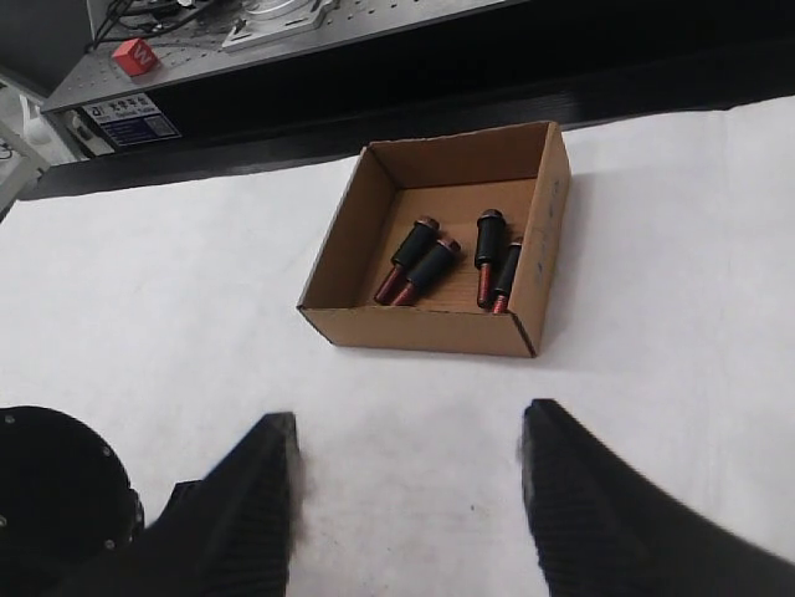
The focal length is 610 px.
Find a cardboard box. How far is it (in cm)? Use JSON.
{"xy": [533, 266], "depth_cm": 35.3}
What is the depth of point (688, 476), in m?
0.287
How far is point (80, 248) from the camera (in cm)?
64.4
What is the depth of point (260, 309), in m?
0.476
